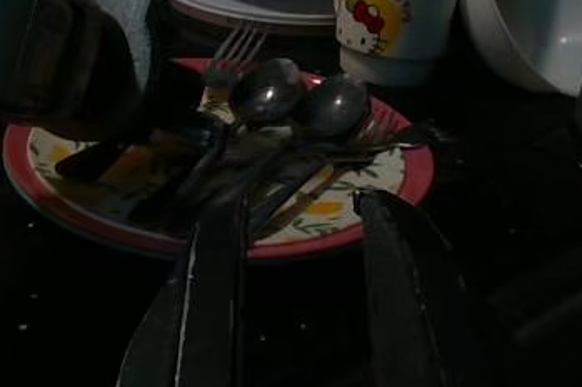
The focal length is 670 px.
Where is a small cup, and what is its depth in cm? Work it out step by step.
Location: (396, 2)
Endpoints: (336, 20), (449, 20)
Size in the image = 449 − 336 = 113 px
Physical size ≈ 8.0 cm
Depth = focal length × physical size ÷ size in the image = 670 × 8.0 ÷ 113 = 47.4 cm
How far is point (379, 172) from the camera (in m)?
0.340
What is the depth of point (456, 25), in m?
0.490
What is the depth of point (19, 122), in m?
0.245
